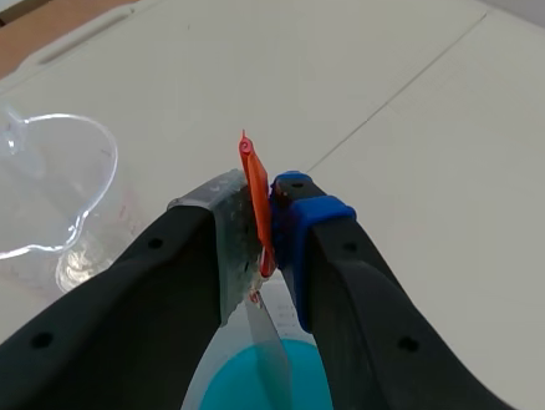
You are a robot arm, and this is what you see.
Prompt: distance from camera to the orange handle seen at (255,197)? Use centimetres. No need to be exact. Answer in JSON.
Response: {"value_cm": 12}

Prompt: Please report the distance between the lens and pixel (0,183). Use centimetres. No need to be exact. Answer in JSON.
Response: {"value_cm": 29}

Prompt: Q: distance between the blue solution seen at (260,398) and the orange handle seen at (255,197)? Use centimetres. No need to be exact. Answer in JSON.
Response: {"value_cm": 17}

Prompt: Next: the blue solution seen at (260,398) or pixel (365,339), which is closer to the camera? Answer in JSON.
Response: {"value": "pixel (365,339)"}

